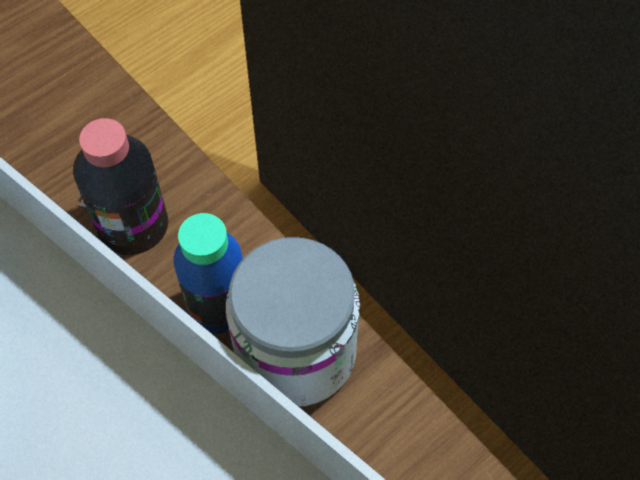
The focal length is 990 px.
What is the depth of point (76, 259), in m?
0.724
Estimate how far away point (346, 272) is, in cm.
61.6
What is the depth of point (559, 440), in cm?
121.0
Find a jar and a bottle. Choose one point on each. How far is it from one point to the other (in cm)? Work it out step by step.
Jar: at (295, 317), depth ≈ 60.1 cm
Bottle: at (120, 188), depth ≈ 66.1 cm
Offset in the image plane ≈ 14.4 cm
Depth offset = 66.1 - 60.1 = 6.0 cm
Distance = sqrt(offset in the image plane^2 + depth offset^2) = sqrt(14.4^2 + 6.0^2) = 15.6 cm
